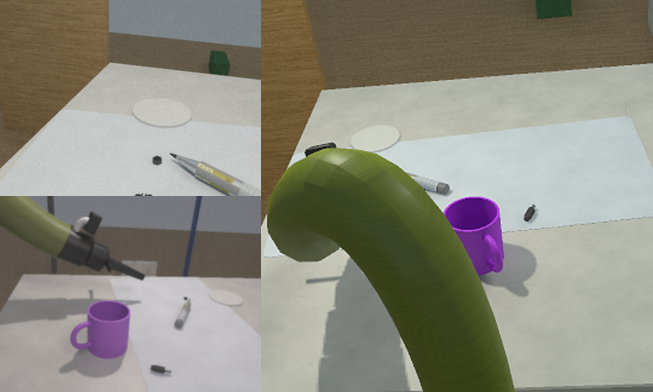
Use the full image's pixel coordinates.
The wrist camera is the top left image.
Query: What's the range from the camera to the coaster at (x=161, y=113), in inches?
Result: It's 14.9 in away.
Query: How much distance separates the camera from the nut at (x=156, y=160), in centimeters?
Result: The nut at (x=156, y=160) sits about 27.8 cm away.
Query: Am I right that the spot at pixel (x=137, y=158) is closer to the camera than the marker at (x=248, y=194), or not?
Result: no
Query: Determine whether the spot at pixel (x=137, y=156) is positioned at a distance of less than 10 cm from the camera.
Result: no
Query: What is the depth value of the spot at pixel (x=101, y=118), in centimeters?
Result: It's 36.9 cm away.
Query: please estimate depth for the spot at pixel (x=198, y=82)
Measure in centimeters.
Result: The depth is 51.1 cm.
